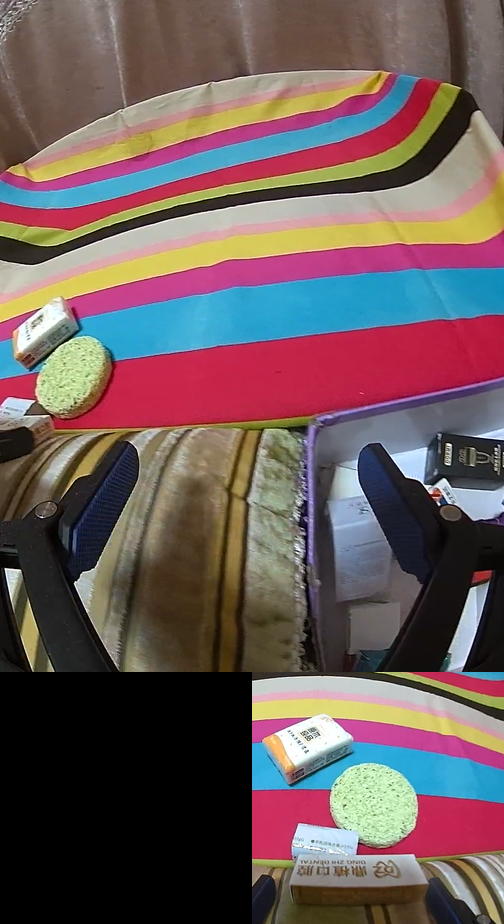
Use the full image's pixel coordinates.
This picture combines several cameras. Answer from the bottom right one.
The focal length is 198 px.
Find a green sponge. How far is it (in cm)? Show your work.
Position in the image: (374, 805)
Edges: (337, 777), (412, 830)
Apparent size = √((412 − 337)² + (830 − 777)²) = 92 px
True size ≈ 7.8 cm
Depth = focal length × true size / apparent size = 198 × 7.8 / 92 = 16.8 cm
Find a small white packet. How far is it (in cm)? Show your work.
Position in the image: (324, 842)
Edges: (292, 842), (358, 842)
Apparent size = 358 − 292 = 66 px
True size ≈ 4.5 cm
Depth = focal length × true size / apparent size = 198 × 4.5 / 66 = 13.5 cm
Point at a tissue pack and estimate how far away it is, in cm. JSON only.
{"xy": [308, 747], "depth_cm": 16.1}
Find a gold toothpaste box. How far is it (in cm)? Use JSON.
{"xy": [358, 883], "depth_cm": 10.2}
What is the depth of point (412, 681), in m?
0.30
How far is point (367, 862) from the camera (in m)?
0.12
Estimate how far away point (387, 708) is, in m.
0.24
